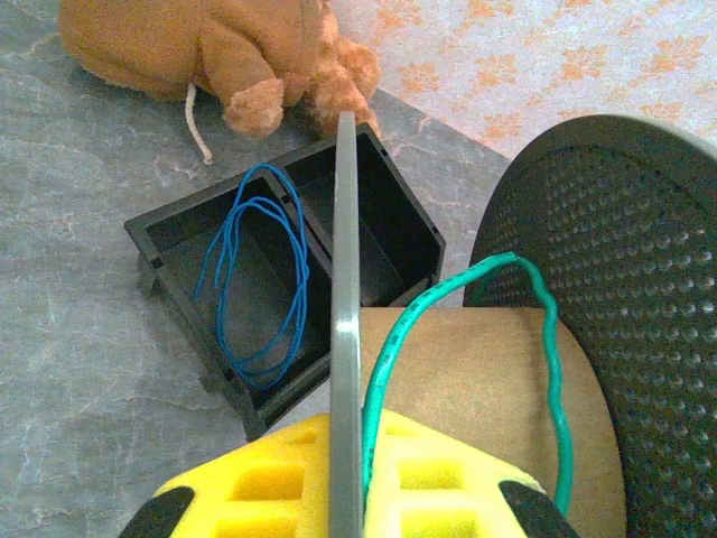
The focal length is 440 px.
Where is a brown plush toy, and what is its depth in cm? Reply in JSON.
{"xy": [262, 55], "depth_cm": 36.9}
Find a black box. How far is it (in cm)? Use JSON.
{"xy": [401, 243], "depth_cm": 46.4}
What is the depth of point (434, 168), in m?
0.567
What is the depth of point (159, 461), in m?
0.328
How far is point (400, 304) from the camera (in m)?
0.424
